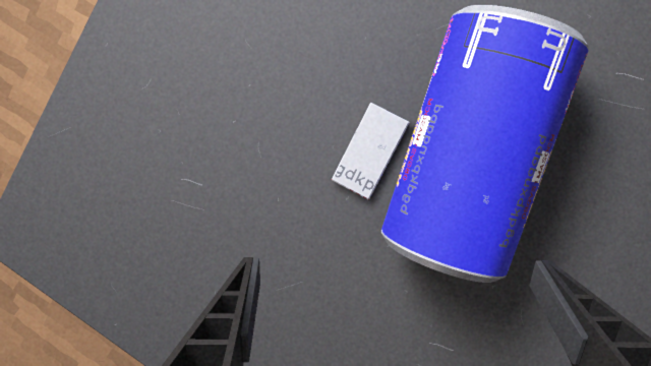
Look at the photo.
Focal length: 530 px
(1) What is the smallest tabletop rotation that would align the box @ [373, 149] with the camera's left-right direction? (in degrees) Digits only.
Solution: 63
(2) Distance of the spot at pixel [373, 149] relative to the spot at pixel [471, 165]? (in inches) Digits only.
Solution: 3.1
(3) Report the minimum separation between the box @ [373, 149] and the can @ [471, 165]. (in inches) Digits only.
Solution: 0.5
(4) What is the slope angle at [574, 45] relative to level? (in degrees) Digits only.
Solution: 43
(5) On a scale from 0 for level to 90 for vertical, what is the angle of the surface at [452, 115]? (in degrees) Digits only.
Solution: 33
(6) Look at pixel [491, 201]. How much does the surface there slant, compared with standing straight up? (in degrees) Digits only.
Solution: 72
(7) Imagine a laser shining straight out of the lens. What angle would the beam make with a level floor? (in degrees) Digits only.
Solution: 78
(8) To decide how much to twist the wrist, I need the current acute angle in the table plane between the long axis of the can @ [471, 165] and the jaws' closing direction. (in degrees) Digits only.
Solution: 74
